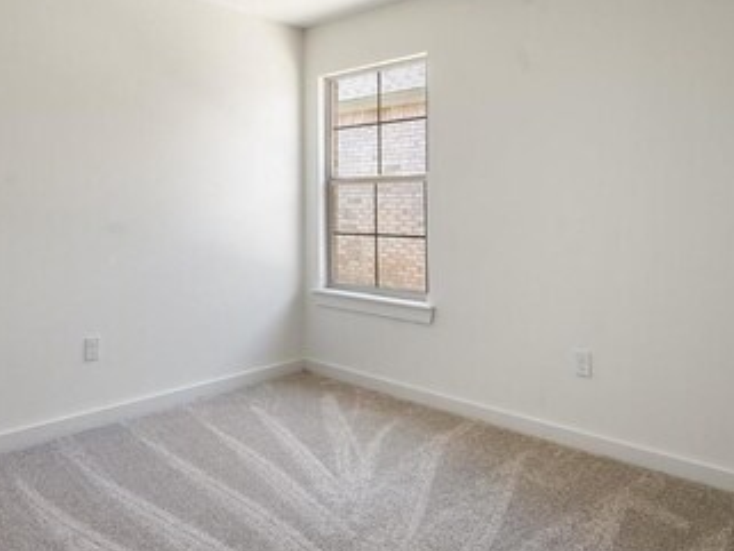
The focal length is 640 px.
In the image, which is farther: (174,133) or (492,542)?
(174,133)

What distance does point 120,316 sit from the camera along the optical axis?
134 inches

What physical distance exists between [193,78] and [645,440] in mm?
2997

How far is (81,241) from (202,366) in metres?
1.09

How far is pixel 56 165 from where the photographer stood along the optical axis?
3.05 m

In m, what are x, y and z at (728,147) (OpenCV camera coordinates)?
(1.47, -0.54, 2.75)

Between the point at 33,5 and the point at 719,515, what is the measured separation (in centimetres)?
369

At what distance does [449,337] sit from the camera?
374 centimetres

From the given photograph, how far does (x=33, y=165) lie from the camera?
2.96 m

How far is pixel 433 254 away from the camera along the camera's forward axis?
3.79 m

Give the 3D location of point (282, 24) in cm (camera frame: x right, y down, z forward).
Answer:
(-58, -170, 411)

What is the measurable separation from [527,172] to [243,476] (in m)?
2.02

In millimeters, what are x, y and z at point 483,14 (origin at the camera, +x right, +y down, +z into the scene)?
(615, -1412, 3386)

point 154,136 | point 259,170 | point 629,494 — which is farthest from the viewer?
point 259,170

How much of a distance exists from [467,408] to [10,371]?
238 centimetres

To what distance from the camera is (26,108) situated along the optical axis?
290 cm

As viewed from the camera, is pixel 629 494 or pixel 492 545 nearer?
pixel 492 545

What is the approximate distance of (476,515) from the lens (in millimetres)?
2609

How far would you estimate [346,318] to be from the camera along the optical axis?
423 cm

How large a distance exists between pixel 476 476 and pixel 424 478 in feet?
0.76

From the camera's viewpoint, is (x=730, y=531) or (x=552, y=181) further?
(x=552, y=181)

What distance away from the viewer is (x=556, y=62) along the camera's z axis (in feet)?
10.4

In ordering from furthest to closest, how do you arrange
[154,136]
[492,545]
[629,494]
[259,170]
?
[259,170], [154,136], [629,494], [492,545]
